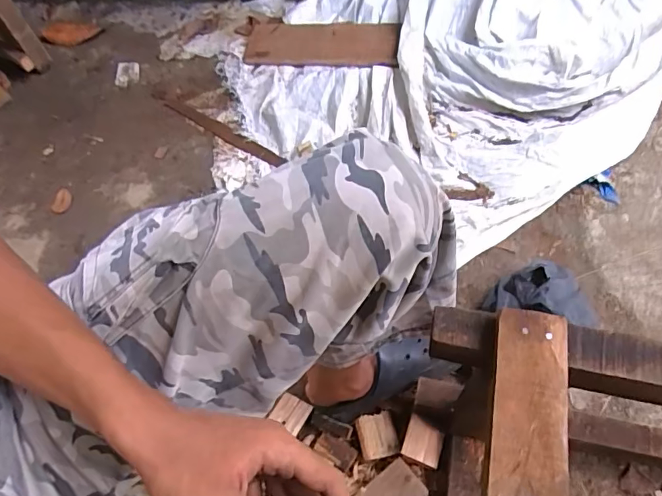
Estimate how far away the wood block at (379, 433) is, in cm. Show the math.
Endpoints: (372, 413), (383, 459)
Real size ≈ 7.1 cm
Apparent size = sqrt((383 - 372)^2 + (459 - 413)^2) = 47 px
Focal length ≈ 480 px
Distance from the camera = focal length * real size / apparent size = 480 * 7.1 / 47 = 72.5 cm
